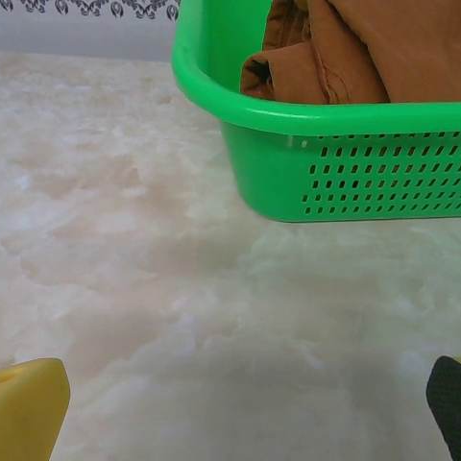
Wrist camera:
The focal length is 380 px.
To center the green basket at [308, 163] on the gripper's axis, what sideways and vertical motion is required? Give it in inches. Answer in JSON. Positive means right and down.
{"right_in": 1.1, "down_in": -0.8}
What tool-frame translation puts the tip on the cloth at [332, 52]? Give it in inches. Answer in JSON. Positive means right and down and forward.
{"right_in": 1.6, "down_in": -2.9, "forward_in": 5.4}
Along the approach vector, what's the offset from the TCP to the green basket at [308, 163]? Give it in inches. Answer in JSON.
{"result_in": 4.8}
